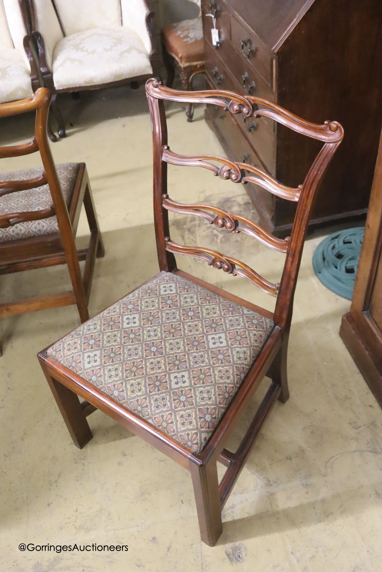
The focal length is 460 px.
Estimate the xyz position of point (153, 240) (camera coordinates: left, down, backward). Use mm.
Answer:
(180, -221, -2211)

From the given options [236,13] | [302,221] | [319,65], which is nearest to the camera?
[302,221]

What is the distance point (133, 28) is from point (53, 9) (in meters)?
0.52

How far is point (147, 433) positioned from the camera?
1.03m

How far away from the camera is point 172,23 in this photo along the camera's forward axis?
3.46 meters

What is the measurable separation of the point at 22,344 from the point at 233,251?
39.0 inches

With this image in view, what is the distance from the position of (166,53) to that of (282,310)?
101 inches

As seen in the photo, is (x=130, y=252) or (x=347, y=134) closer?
(x=347, y=134)

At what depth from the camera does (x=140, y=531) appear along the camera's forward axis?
127cm

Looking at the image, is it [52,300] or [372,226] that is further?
[52,300]

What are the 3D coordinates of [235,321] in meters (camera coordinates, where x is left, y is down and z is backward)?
(-0.11, 0.09, -1.18)

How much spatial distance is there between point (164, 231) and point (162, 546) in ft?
2.84

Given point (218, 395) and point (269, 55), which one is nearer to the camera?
point (218, 395)

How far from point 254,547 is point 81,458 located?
58cm

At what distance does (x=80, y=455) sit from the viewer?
4.73ft

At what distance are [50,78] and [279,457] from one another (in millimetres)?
2540

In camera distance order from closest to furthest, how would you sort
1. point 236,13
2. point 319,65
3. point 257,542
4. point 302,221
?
point 302,221 → point 257,542 → point 319,65 → point 236,13

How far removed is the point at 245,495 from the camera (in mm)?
1315

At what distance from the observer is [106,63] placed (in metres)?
2.74

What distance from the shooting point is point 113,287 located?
1984 mm

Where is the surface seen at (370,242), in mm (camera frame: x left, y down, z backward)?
(-544, -133, -1383)

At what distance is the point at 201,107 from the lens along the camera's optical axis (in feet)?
10.5

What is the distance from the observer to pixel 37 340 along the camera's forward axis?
1.79 meters
